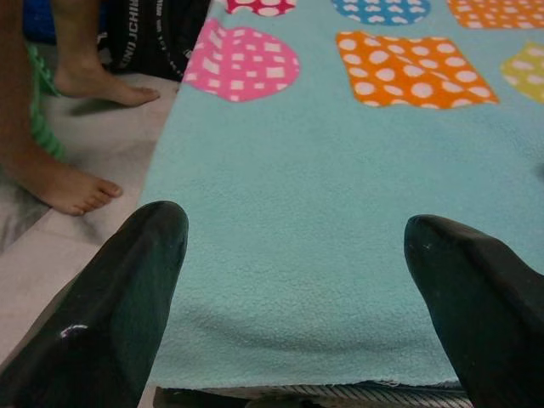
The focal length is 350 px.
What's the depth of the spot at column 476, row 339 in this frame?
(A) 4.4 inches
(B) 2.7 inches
(B)
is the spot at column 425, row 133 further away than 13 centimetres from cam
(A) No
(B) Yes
(B)
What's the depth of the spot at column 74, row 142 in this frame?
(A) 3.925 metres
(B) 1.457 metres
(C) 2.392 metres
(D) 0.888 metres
(D)
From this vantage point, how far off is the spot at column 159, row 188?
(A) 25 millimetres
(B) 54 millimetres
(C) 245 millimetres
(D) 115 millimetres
(C)
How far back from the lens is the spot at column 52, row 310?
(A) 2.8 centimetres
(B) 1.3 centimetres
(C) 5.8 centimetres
(C)
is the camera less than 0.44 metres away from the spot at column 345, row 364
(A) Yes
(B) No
(A)
